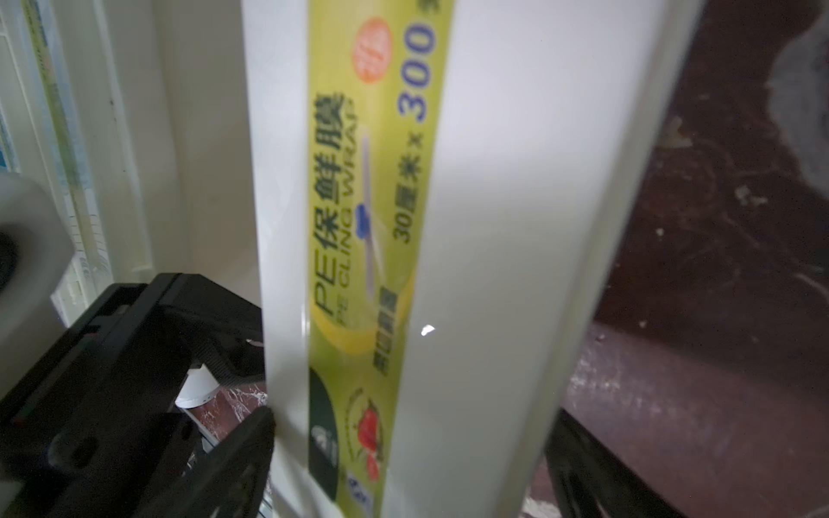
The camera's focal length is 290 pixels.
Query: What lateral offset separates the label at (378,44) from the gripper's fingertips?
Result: left by 0.6 centimetres
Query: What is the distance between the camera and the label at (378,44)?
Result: 5.0 centimetres
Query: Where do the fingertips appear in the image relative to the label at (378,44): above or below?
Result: below
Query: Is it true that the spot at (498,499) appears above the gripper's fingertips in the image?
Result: no
